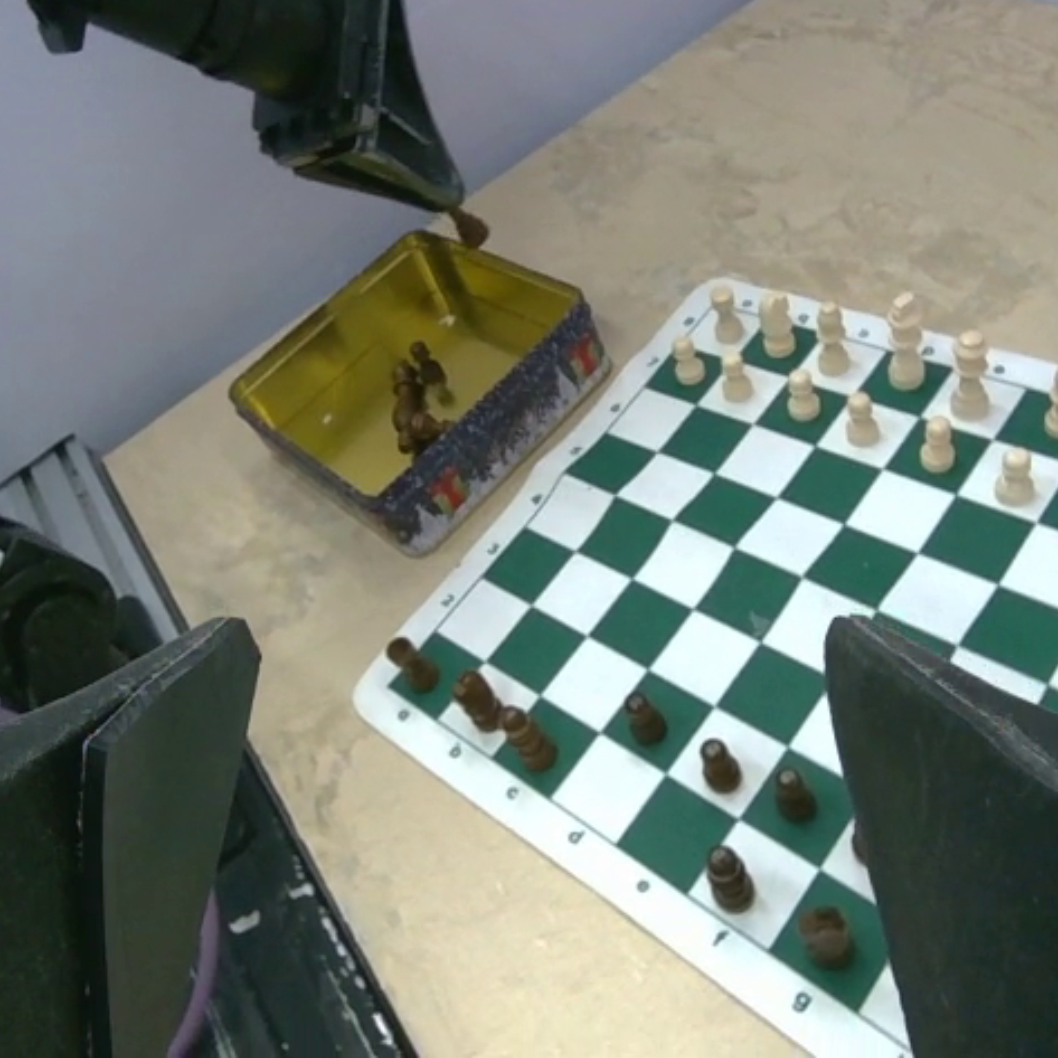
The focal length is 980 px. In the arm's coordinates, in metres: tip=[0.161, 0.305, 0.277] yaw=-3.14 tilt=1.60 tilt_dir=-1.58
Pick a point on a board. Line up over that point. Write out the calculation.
Board: at (705, 526)
Spot straight below the gripper: (785, 1043)
Offset right in the picture ≈ -0.003 m
Offset up in the picture ≈ 0.234 m
Picture right, in the arm's axes = (cos(yaw), sin(yaw)) = (cos(-3.14), sin(-3.14)) = (-1.000, -0.002)
Picture up, in the arm's axes = (-sin(yaw), cos(yaw)) = (0.002, -1.000)
Move = offset right × picture right + offset up × picture up = -0.003 × (-1.000, -0.002) + 0.234 × (0.002, -1.000) = (0.003, -0.234) m
Target = tip + move = (0.161, 0.305) + (0.003, -0.234) = (0.164, 0.071) m
Length of the move = √(0.003² + (-0.234)²) = 0.234 m
Already lined up (within 0.02 m)? 0.234 ≥ 0.02, so no
